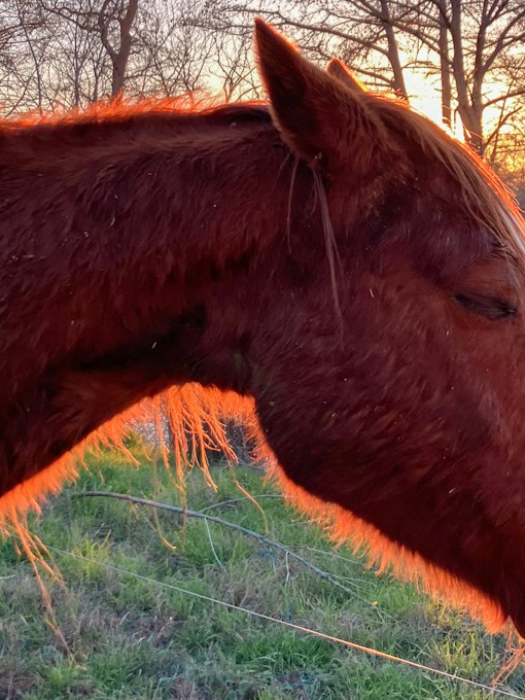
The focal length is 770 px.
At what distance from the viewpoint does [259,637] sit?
168 inches

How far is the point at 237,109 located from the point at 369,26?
24347mm

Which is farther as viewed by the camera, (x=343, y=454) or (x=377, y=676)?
(x=377, y=676)

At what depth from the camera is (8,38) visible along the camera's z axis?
1534 centimetres

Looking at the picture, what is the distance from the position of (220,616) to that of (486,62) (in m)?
23.1

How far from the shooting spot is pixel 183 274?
4.59 ft

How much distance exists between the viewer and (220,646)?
4.28 metres

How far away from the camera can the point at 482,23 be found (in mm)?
23449

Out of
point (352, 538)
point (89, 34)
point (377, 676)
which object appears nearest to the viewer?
point (352, 538)

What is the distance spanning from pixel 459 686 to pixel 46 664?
6.61ft

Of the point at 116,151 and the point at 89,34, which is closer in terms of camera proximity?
the point at 116,151

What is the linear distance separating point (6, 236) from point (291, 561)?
433 cm

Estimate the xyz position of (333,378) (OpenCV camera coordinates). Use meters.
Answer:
(0.13, 0.05, 1.44)

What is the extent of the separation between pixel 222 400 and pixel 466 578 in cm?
64

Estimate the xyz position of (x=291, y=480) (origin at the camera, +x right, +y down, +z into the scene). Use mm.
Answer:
(63, 254, 1586)

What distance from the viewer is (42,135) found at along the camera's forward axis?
1487mm

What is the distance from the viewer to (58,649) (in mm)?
4250

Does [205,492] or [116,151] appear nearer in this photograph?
[116,151]

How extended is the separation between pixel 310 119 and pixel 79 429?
716mm

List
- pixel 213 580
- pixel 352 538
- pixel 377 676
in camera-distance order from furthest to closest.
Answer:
pixel 213 580 > pixel 377 676 > pixel 352 538

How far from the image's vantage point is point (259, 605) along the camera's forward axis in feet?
15.3

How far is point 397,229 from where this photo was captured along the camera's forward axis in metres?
1.41

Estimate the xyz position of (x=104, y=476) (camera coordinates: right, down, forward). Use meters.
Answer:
(-1.29, 1.02, 6.77)
